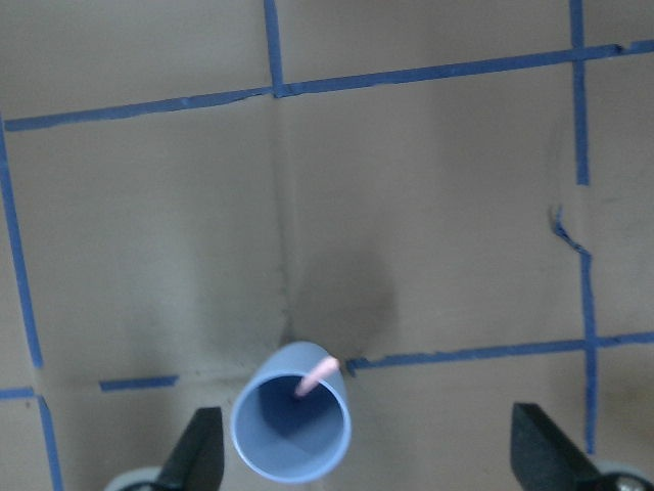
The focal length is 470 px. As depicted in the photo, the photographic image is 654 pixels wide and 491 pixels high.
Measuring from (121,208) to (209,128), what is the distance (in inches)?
4.07

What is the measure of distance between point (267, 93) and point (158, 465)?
1.132 ft

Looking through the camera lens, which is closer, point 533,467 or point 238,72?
point 533,467

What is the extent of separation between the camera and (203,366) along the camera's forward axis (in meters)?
0.417

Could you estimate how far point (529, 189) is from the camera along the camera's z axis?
0.387 meters

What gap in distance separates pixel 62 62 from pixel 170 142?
112 millimetres

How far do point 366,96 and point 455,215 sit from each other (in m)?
0.122

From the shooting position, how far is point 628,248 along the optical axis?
388mm

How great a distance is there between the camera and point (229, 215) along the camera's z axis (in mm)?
401

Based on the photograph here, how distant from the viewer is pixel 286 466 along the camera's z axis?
32.5 cm

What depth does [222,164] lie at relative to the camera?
0.396 metres

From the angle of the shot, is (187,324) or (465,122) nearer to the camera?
(465,122)

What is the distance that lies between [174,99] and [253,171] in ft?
0.290

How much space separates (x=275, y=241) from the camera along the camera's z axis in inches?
15.81

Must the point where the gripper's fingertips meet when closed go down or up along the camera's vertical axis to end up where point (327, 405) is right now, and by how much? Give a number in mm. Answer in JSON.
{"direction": "down", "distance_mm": 74}

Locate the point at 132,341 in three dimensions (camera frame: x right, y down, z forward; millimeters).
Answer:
(-178, 87, 418)

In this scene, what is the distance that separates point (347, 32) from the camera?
380mm

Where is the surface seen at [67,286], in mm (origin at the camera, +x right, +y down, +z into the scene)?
(-234, 39, 415)

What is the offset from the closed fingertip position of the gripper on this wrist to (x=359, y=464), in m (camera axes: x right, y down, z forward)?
(0.012, 0.138, 0.261)

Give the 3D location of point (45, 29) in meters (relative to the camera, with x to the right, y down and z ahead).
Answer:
(-0.240, -0.178, 0.391)

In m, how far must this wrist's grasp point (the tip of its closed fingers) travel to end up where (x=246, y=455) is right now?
0.189

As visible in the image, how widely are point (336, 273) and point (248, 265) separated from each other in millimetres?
76

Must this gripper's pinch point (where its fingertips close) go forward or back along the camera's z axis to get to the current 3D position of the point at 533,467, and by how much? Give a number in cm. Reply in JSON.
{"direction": "back", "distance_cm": 3.1}

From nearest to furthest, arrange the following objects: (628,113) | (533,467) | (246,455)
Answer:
(533,467) < (246,455) < (628,113)

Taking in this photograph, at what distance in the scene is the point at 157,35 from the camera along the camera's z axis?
0.388 m

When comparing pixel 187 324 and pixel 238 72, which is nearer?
pixel 238 72

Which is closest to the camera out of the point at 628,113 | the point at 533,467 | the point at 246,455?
the point at 533,467
